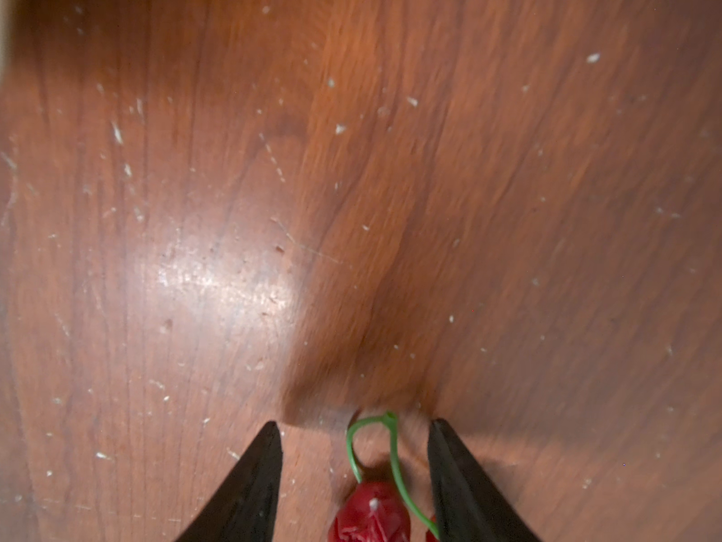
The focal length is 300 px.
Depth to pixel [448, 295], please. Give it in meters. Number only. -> 0.085
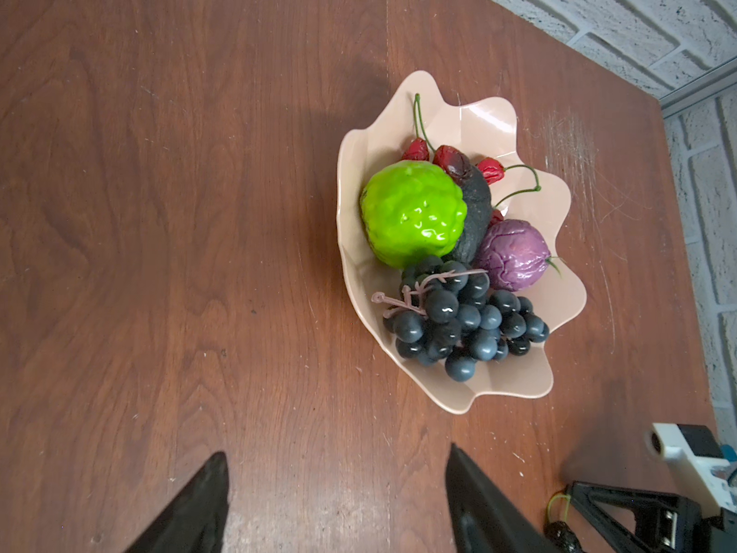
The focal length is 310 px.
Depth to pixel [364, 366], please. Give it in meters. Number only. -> 0.263
